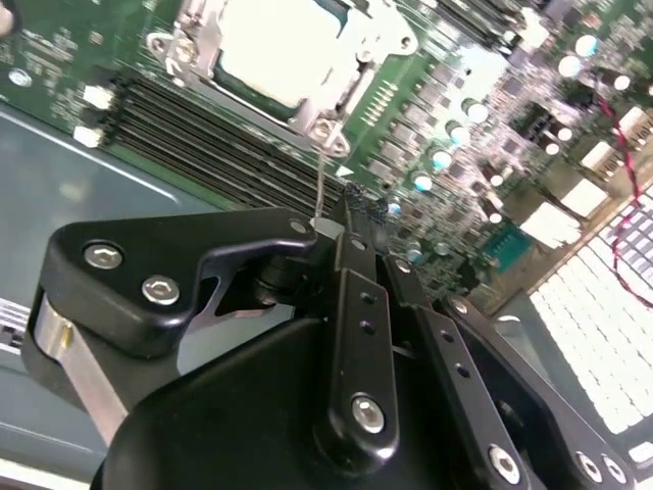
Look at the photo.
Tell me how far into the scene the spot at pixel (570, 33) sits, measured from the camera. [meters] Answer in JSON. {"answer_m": 0.171}
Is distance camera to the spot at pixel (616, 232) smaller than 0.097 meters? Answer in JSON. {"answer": false}
